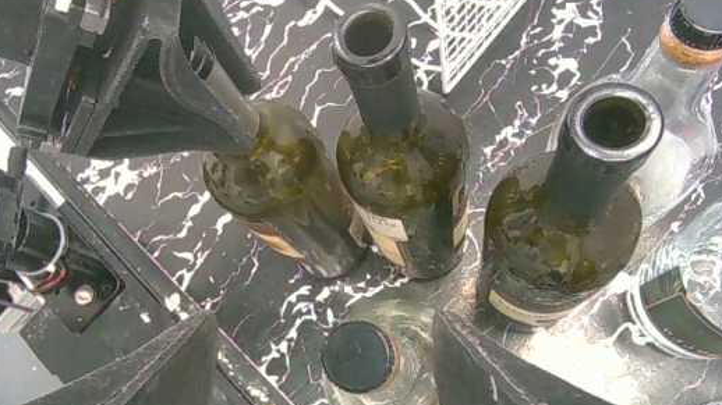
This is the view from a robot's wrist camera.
Suppose you skip the wine bottle at x=378, y=383 except when it is nearer the camera than the dark bottle at x=282, y=188. Do you skip the wine bottle at x=378, y=383?
[A] yes
[B] no
-> B
Turn the picture upside down. Is the dark bottle at x=282, y=188 now to the left or right of the black cap at x=715, y=10?
[A] left
[B] right
-> B
If the dark bottle at x=282, y=188 and the wine bottle at x=378, y=383 swapped places, would the dark bottle at x=282, y=188 end up farther from the camera than it is now?
[A] no
[B] yes
-> A
Which side of the black cap at x=715, y=10 is the midpoint between the wine bottle at x=378, y=383 and the black cap at x=715, y=10, right or left?
[A] right
[B] left
-> B
